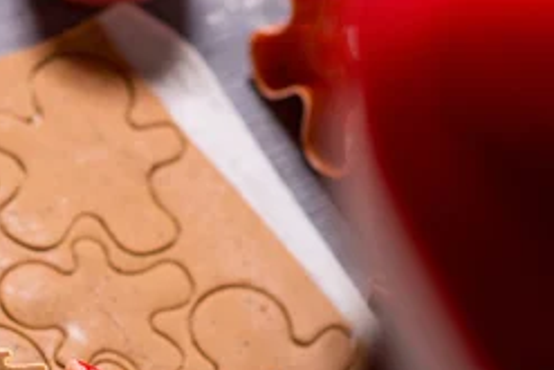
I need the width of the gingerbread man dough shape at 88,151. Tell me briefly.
Something like 8.7 cm.
